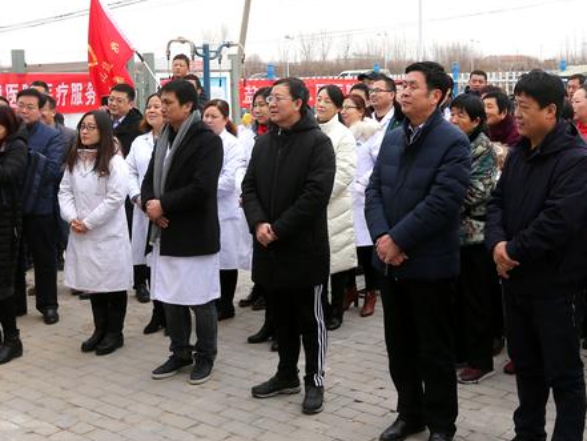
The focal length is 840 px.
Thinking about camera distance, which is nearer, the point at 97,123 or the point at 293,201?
the point at 293,201

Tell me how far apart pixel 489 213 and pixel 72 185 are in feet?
11.4

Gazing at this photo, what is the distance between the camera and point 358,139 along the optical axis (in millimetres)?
7230

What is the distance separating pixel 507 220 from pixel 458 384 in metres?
1.79

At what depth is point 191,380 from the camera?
5487 millimetres

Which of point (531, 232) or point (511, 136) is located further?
point (511, 136)

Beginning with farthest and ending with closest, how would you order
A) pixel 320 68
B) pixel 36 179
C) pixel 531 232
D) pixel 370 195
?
pixel 320 68, pixel 36 179, pixel 370 195, pixel 531 232

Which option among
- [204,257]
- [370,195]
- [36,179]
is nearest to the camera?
[370,195]

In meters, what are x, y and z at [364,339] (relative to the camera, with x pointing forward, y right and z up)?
(6.42, 0.54, -0.91)

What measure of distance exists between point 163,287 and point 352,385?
54.6 inches

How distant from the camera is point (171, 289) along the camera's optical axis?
214 inches

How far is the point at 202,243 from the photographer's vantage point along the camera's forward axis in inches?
213

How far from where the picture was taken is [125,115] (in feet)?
25.5

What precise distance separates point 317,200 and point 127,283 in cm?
201

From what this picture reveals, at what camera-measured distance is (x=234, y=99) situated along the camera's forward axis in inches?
645

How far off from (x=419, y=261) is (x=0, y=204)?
3241 mm

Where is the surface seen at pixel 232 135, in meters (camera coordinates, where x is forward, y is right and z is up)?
(7.14, -0.52, 0.72)

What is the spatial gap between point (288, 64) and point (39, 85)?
46.5 meters

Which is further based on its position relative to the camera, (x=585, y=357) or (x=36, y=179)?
(x=36, y=179)

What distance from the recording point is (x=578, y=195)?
360cm

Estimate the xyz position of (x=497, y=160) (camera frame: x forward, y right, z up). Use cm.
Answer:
(525, 129, 38)

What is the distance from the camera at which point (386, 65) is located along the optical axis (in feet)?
169

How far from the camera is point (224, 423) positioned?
4799mm
